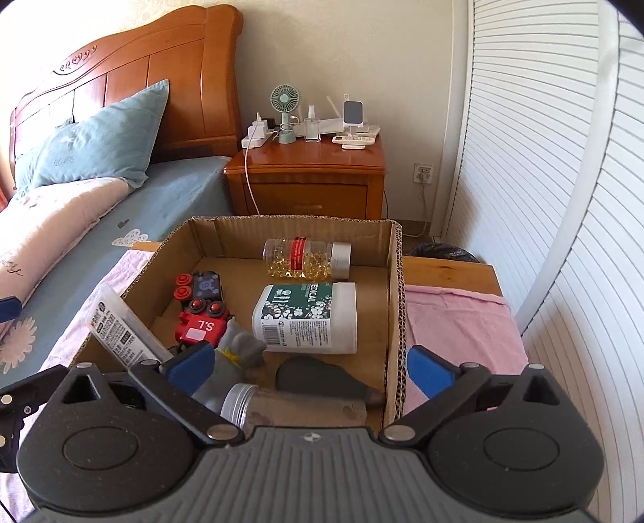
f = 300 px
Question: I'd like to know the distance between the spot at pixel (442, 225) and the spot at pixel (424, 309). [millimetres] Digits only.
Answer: 1097

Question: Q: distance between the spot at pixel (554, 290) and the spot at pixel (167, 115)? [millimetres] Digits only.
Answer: 1268

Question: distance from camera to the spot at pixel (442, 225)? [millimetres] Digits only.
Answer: 1263

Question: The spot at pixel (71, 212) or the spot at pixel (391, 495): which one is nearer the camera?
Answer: spot at pixel (391, 495)

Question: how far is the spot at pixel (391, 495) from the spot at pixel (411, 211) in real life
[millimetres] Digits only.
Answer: 1349

